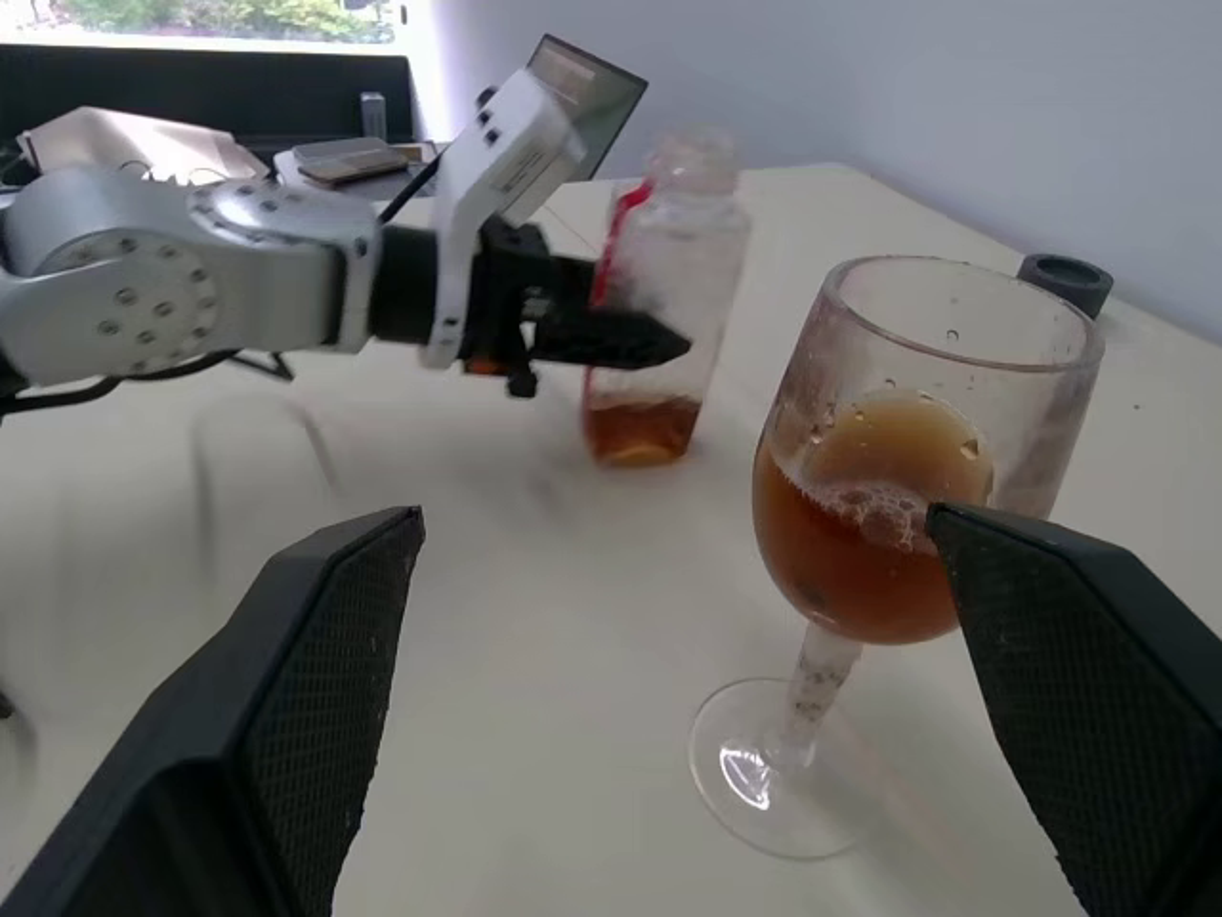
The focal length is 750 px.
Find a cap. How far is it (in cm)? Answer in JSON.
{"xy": [1083, 285], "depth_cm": 54.2}
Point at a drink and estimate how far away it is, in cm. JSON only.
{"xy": [631, 434], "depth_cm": 37.5}
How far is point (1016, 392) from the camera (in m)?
0.148
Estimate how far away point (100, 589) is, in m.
0.292
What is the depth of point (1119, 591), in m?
0.071
